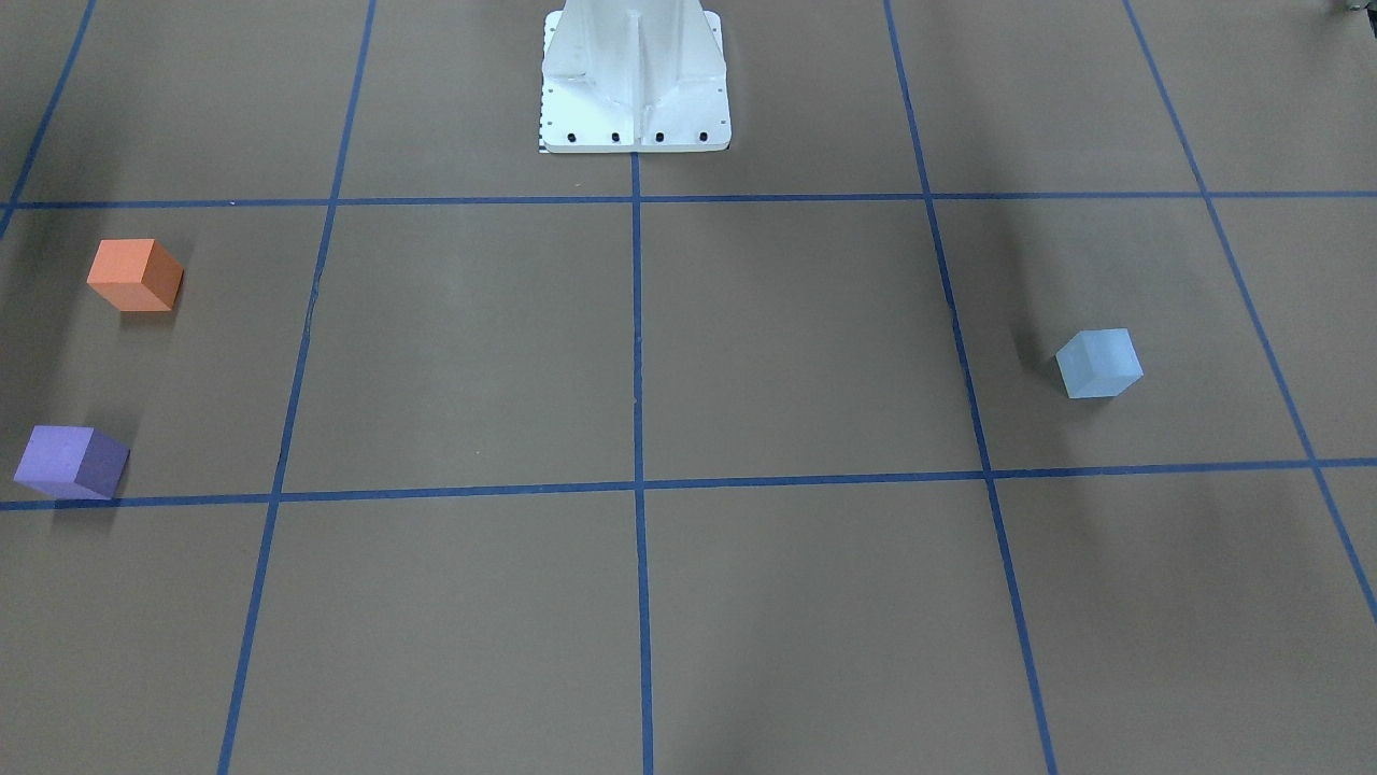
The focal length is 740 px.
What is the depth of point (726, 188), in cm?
101.0
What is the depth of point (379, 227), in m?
0.961
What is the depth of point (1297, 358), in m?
0.945
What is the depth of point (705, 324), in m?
0.920
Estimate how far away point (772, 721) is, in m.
0.735
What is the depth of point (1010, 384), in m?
0.910
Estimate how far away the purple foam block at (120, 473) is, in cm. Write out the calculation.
Endpoints: (112, 499), (128, 447)
Real size ≈ 5.7 cm
Apparent size = sqrt((128 - 112)^2 + (499 - 447)^2) = 54 px
Distance = focal length * real size / apparent size = 740 * 5.7 / 54 = 78.1 cm
